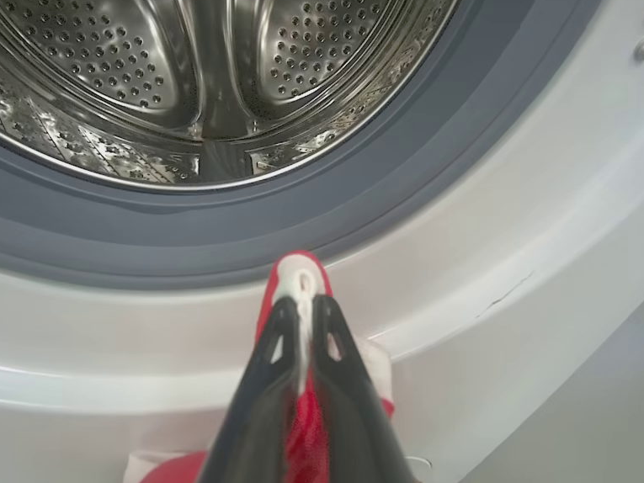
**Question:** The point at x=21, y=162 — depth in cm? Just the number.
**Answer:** 18.7

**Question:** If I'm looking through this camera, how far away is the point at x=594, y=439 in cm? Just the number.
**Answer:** 54.8

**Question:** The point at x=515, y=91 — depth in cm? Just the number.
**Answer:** 16.3

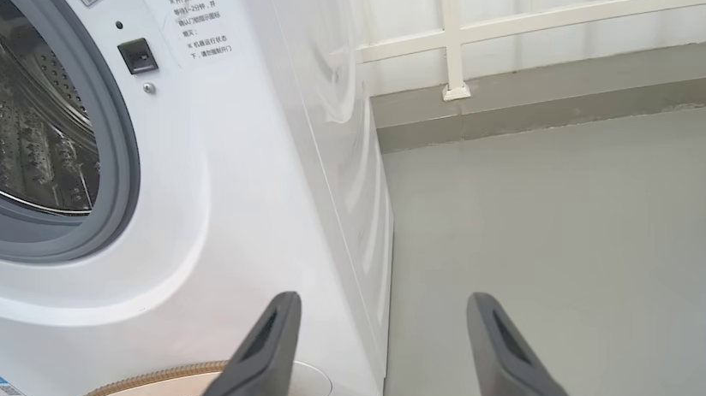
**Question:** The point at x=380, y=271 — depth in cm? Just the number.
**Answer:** 59.2

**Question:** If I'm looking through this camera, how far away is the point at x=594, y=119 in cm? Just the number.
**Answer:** 91.4

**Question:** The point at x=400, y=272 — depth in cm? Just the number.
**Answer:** 70.1

